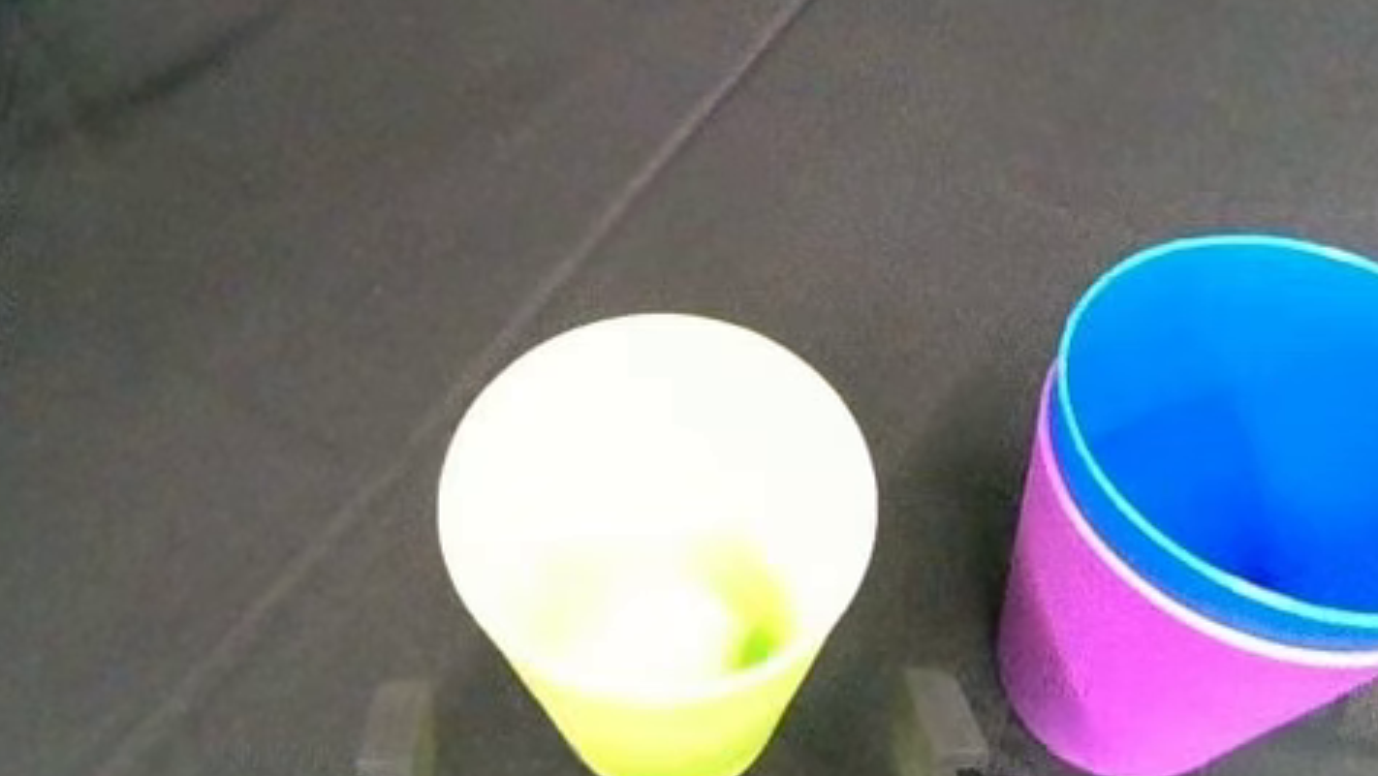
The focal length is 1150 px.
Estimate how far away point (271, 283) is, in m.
0.31
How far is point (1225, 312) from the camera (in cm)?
18.5
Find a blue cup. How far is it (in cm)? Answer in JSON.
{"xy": [1283, 425], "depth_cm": 19.4}
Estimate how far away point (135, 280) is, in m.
0.31
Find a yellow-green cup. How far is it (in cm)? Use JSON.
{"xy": [655, 486], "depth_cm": 21.2}
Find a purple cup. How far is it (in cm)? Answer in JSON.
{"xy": [1135, 687], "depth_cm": 17.4}
